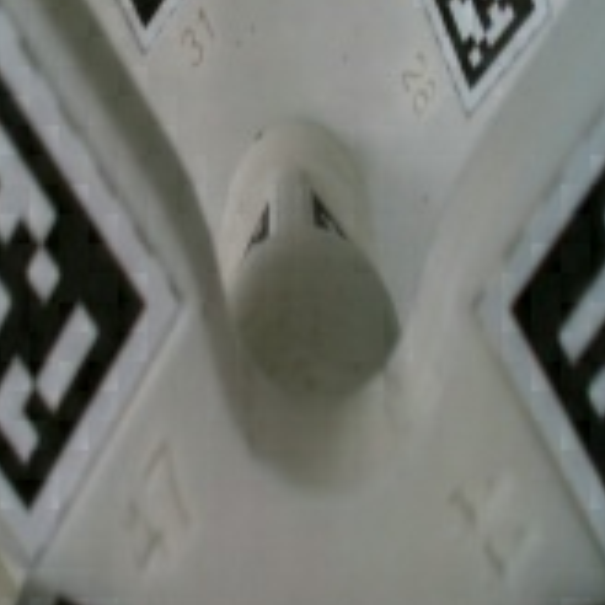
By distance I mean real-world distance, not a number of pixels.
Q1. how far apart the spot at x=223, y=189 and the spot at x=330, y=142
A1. 31 millimetres.

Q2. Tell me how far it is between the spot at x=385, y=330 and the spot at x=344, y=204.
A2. 24 millimetres.

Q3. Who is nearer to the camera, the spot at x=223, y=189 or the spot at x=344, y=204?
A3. The spot at x=344, y=204.

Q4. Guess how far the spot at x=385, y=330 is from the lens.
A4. 108 millimetres.

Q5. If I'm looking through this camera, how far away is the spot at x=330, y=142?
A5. 160 millimetres.

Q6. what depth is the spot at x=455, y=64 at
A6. 160 millimetres.

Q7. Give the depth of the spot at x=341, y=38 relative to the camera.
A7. 157 millimetres.

